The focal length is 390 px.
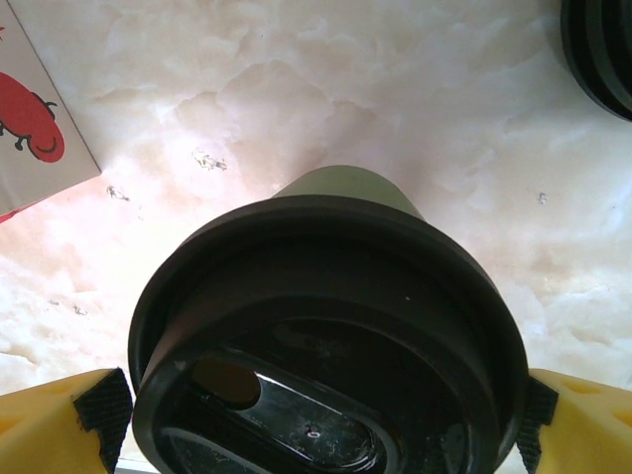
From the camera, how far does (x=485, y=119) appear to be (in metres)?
0.162

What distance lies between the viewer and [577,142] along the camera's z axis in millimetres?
161

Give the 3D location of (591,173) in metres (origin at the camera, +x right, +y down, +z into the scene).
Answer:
(0.117, -0.027, 0.165)

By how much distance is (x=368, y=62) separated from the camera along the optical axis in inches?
6.26

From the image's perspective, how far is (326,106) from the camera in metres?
0.167

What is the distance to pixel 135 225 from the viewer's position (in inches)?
7.86

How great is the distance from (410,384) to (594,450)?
0.032m

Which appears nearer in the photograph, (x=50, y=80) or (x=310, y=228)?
(x=310, y=228)

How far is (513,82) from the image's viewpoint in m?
0.155

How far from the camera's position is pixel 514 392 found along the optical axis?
0.270 feet

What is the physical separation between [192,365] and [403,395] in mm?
38

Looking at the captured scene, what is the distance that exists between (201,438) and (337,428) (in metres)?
0.028

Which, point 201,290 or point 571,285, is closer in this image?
point 201,290

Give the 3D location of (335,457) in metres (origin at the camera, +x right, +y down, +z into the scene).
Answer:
(0.004, 0.049, 0.085)

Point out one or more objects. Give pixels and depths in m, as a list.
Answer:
- black lid (326, 326): 0.068 m

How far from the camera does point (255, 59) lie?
0.163 meters

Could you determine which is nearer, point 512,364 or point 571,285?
point 512,364

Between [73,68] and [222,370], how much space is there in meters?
0.166
